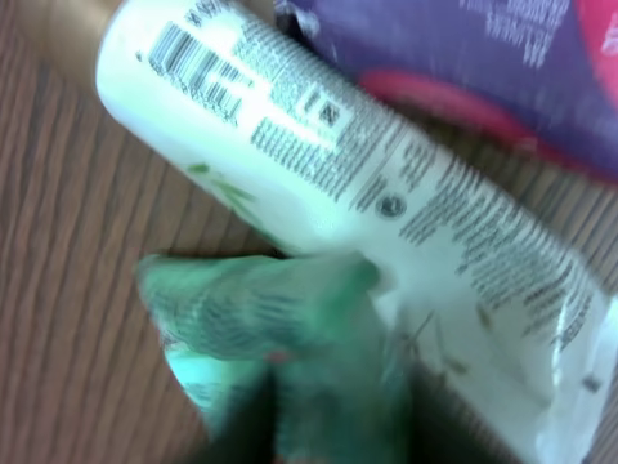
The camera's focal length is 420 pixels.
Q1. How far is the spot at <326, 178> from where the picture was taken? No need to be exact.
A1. 4 inches

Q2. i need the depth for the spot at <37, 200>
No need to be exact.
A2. 7 inches

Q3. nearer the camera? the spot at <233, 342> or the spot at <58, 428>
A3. the spot at <233, 342>

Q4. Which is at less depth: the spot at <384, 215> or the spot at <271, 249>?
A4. the spot at <384, 215>

